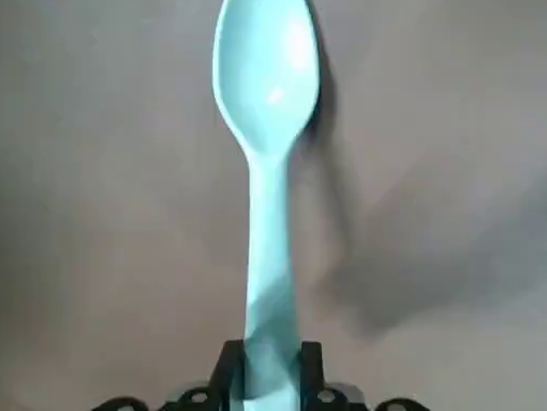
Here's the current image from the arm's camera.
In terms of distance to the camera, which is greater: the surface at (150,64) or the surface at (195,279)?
The surface at (195,279) is farther.

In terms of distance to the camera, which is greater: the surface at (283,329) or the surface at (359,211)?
The surface at (359,211) is farther.

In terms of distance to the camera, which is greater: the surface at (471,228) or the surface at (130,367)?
The surface at (130,367) is farther.

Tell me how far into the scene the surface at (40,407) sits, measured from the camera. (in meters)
0.341 meters.

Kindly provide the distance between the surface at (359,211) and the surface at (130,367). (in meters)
About 0.195 meters.

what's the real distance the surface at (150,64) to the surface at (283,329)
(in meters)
That's roughly 0.104 meters.

